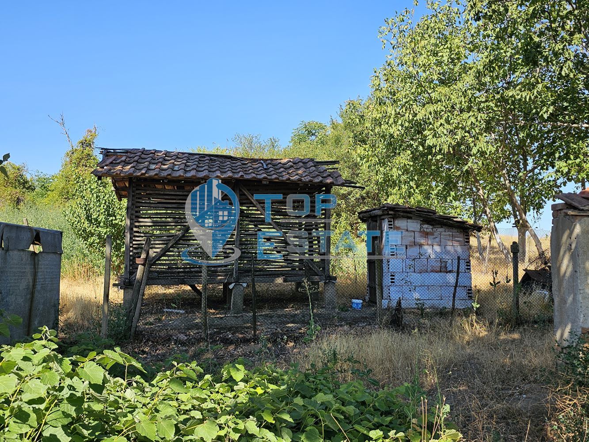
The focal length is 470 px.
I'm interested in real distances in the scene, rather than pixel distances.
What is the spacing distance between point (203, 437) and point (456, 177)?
16.2 meters

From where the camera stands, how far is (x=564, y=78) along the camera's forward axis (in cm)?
1208

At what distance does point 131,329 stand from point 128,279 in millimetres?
3303

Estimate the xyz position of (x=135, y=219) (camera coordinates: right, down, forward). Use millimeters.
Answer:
(-3788, -26, 11133)

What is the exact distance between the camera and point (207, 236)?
37.4 ft

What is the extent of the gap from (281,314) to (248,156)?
2325 cm

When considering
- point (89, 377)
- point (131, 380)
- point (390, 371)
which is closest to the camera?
point (89, 377)

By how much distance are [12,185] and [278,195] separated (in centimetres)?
2326

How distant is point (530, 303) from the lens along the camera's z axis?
9250 millimetres

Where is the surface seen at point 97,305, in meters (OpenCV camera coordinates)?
(-4.15, 1.78, 9.85)

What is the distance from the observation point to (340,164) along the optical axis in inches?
1068

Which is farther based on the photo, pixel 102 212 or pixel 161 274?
pixel 102 212

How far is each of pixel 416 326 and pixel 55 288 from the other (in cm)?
609

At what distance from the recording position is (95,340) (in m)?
5.03

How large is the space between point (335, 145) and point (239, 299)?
1945cm

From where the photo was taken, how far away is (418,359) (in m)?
5.79

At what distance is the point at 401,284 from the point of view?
1108cm

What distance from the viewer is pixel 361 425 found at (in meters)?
2.92

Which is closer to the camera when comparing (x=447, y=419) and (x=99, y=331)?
(x=447, y=419)

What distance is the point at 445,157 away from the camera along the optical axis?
1577cm

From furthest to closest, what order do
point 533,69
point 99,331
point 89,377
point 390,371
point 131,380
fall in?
point 533,69 → point 99,331 → point 390,371 → point 131,380 → point 89,377

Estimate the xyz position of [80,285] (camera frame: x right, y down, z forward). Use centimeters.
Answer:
(-627, 188, 1367)
